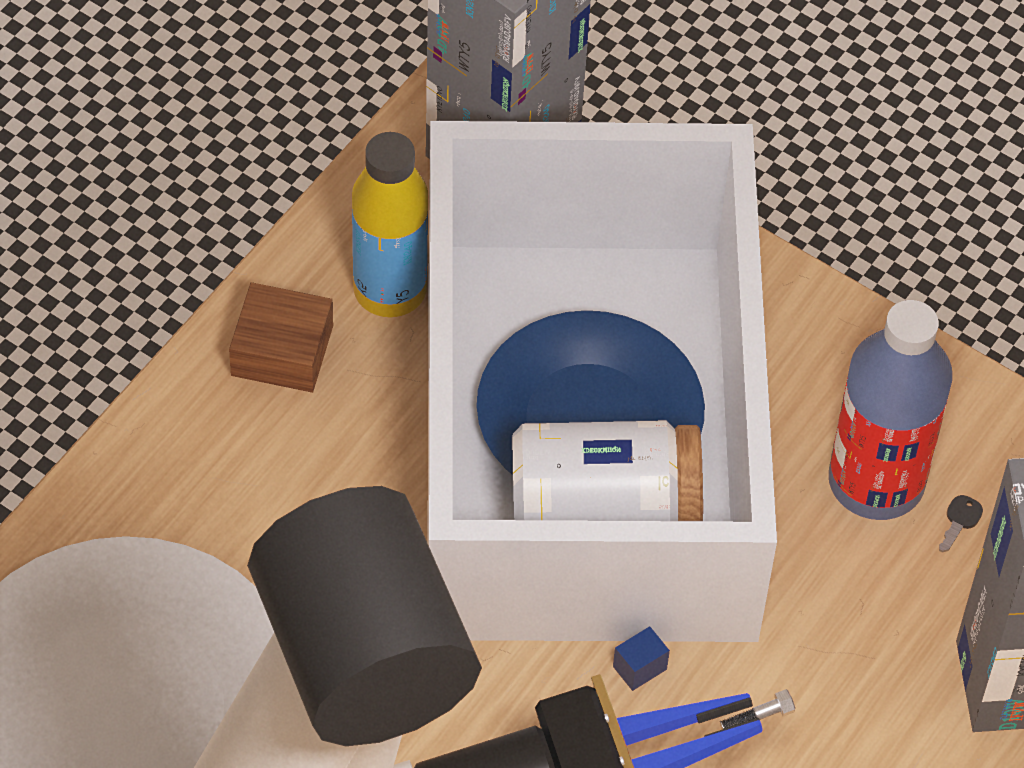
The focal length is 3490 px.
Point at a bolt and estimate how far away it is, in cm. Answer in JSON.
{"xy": [763, 710], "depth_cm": 194.1}
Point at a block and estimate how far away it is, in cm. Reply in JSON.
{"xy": [281, 337], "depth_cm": 218.1}
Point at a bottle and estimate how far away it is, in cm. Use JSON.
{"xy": [390, 228], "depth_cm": 214.7}
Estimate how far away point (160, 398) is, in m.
2.19
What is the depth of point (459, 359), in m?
2.21
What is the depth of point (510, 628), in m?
2.09
